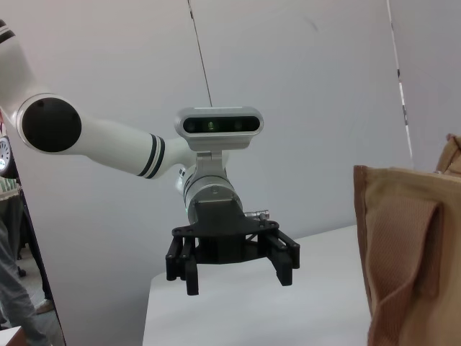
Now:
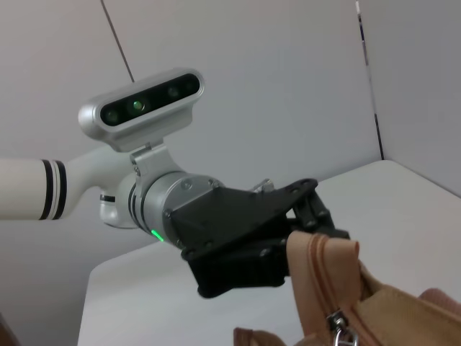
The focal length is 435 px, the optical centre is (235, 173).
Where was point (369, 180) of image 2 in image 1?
hidden
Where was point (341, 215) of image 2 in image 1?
hidden
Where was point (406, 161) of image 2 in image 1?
hidden
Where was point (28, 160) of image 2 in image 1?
[139, 135]
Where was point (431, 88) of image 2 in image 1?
out of view
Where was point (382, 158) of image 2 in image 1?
hidden
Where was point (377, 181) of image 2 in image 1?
hidden
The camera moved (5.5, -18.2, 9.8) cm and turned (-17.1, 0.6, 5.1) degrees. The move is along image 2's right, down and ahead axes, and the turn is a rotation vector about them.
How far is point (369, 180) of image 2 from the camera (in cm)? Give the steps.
In image 1: hidden, so can't triangulate
Depth: about 80.9 cm
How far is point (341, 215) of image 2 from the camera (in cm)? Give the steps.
In image 1: hidden, so can't triangulate
Depth: about 72.9 cm
